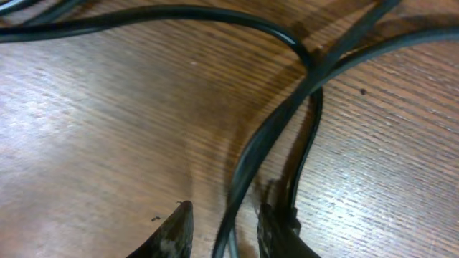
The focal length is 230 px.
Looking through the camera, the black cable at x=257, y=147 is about 9 cm away.
